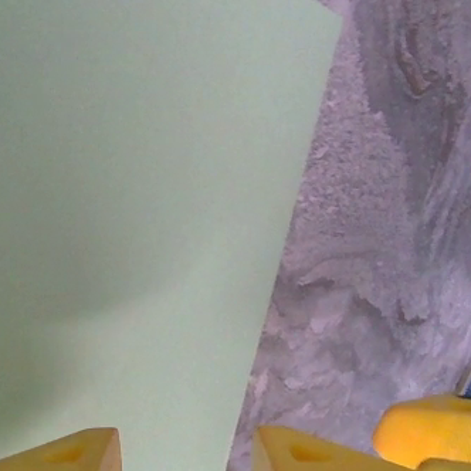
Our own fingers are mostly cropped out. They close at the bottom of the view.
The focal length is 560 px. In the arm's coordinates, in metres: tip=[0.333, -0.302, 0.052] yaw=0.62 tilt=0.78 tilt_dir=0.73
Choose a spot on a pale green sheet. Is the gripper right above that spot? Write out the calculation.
Pale green sheet: at (145, 65)
Spot straight below the gripper: (73, 377)
Error right in the image ≈ 0.020 m
Error up in the image ≈ 0.061 m
Image right, in the arm's axes = (cos(yaw), sin(yaw)) = (cos(0.62), sin(0.62)) = (0.814, 0.581)
Image up, in the arm's axes = (-sin(yaw), cos(yaw)) = (-0.581, 0.814)
Move = error right × image right + error up × image up = 0.020 × (0.814, 0.581) + 0.061 × (-0.581, 0.814) = (-0.019, 0.061) m
New position = tip + move = (0.333, -0.302) + (-0.019, 0.061) = (0.314, -0.241) m
Length of the move = √((-0.019)² + 0.061²) = 0.064 m
Lined up (within 0.02 m)? 0.064 ≥ 0.02, so no
